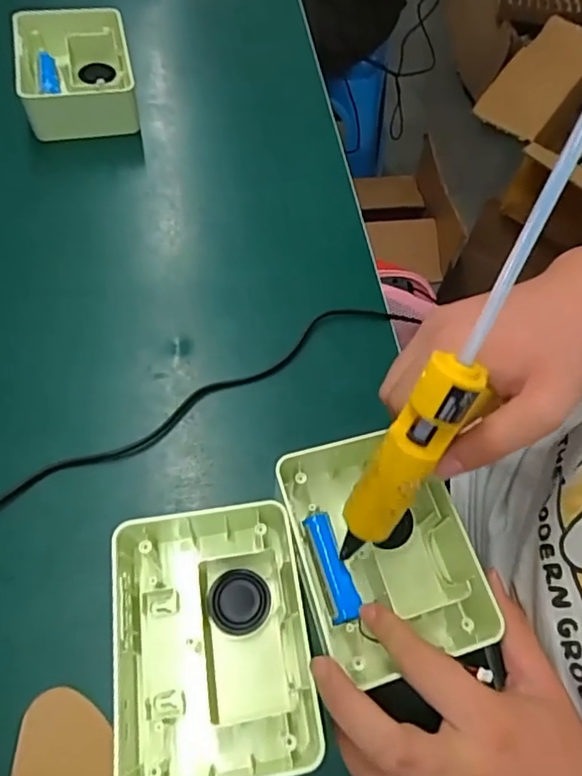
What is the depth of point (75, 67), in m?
0.543
